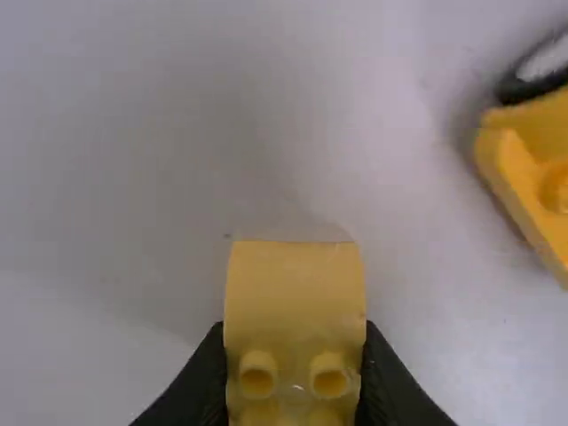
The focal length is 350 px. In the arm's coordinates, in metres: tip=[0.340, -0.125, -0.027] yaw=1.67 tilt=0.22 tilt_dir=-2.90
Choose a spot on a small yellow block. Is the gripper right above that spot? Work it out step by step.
Small yellow block: at (295, 284)
Where the gripper would land: (293, 342)
Gap right in the picture ≈ 0.001 m
Gap up in the picture ≈ 0.024 m
Picture right, in the arm's axes = (cos(yaw), sin(yaw)) = (cos(1.67), sin(1.67)) = (-0.099, 0.995)
Picture up, in the arm's axes = (-sin(yaw), cos(yaw)) = (-0.995, -0.099)
Move = gap right × picture right + gap up × picture up = 0.001 × (-0.099, 0.995) + 0.024 × (-0.995, -0.099) = (-0.024, -0.001) m
New position = tip + move = (0.340, -0.125) + (-0.024, -0.001) = (0.316, -0.126) m
Distance to move = √((-0.024)² + (-0.001)²) = 0.024 m
Lined up (within 0.02 m)? 0.024 ≥ 0.02, so no
